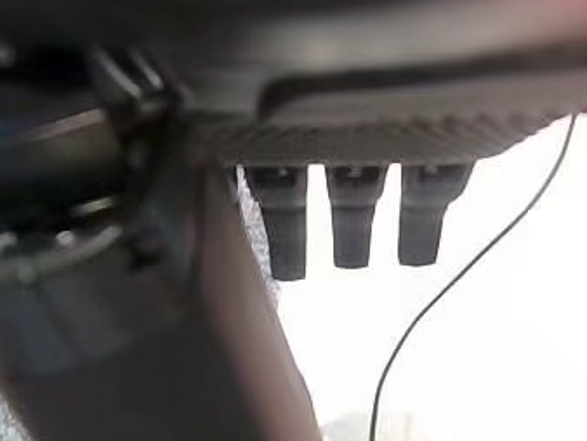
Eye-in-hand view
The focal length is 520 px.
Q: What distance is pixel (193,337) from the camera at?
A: Around 2.5 in.
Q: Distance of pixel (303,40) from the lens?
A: Around 2.0 in.
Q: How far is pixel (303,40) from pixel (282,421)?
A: Around 2.1 in.
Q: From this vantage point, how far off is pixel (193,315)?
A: Around 2.5 in.
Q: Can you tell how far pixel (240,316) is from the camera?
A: Around 2.7 in.
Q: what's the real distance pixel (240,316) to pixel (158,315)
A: Around 0.5 in.
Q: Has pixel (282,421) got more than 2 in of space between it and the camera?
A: Yes.
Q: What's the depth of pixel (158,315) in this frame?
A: Around 2.4 in.
